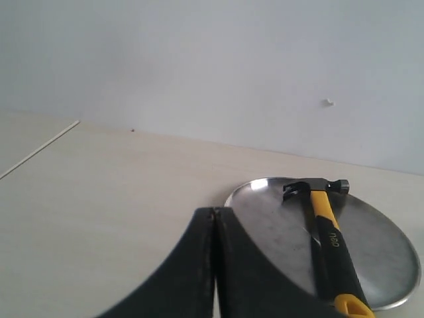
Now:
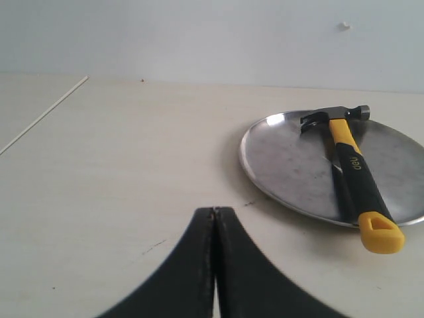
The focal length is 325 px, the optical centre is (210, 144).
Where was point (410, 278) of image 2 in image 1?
out of view
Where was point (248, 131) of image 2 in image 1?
[232, 193]
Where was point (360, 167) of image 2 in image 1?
[338, 244]
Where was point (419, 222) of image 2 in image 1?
[394, 308]
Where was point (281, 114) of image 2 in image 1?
[265, 180]
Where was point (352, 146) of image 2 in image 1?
[331, 221]
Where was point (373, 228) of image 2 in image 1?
[349, 312]
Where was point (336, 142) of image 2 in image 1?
[316, 214]
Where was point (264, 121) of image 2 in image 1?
[248, 185]
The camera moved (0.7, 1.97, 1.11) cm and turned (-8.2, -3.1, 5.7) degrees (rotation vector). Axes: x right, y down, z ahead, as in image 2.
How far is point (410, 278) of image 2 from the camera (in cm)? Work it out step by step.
Match in image 1: out of view, so can't triangulate
Estimated depth: about 30.8 cm
